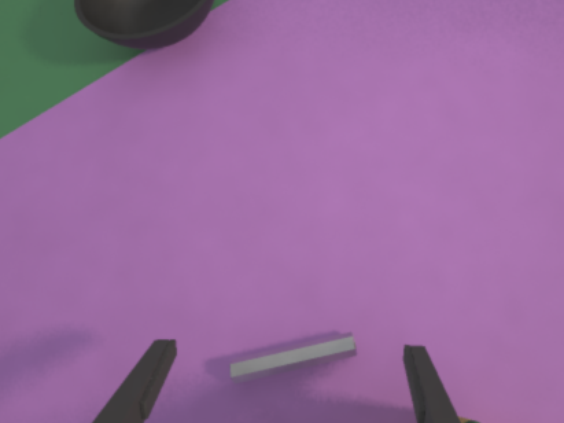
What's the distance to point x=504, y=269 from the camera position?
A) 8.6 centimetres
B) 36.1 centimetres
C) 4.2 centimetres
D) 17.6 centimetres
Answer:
D
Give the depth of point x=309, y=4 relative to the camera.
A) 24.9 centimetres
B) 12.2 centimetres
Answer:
A
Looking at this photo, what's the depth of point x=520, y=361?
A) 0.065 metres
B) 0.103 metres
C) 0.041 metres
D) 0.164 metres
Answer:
D
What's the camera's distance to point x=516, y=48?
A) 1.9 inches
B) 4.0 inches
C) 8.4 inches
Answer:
C
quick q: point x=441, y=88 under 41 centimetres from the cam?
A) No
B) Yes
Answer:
B
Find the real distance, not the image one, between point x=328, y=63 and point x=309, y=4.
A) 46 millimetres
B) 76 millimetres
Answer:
A
